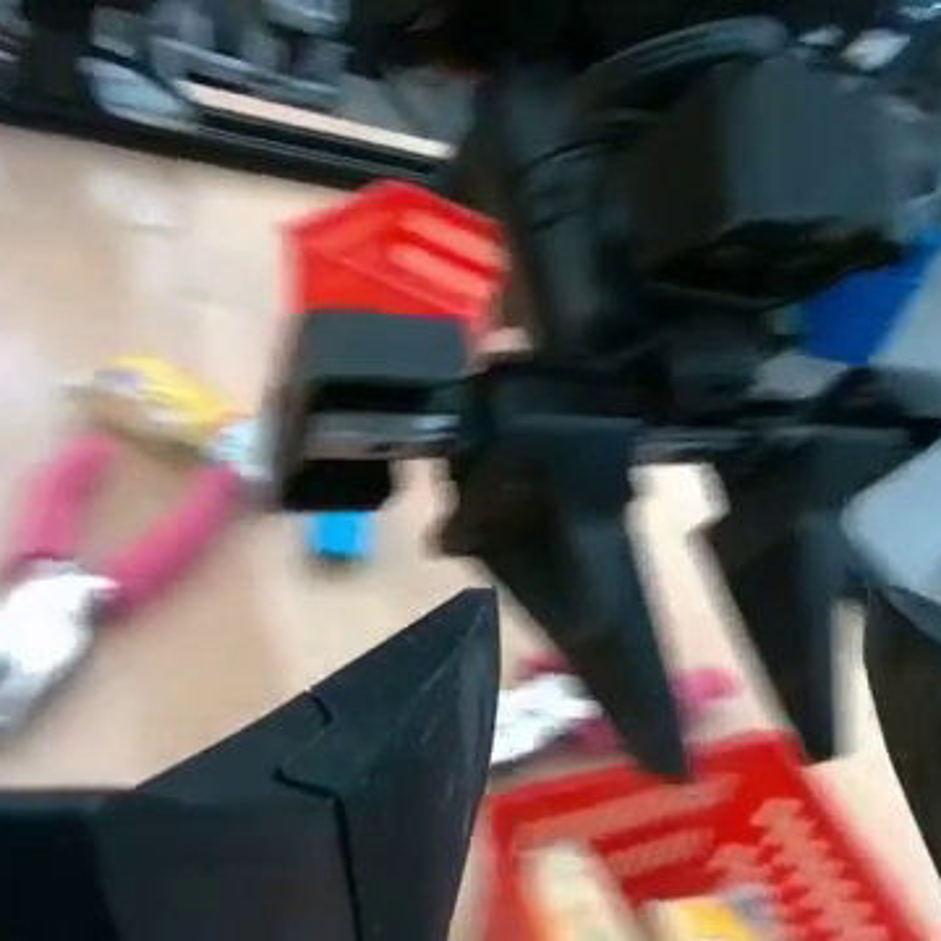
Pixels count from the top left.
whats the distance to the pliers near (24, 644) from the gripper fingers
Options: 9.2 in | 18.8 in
9.2 in
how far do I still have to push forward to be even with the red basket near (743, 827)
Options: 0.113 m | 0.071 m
0.113 m
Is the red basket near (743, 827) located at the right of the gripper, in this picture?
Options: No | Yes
Yes
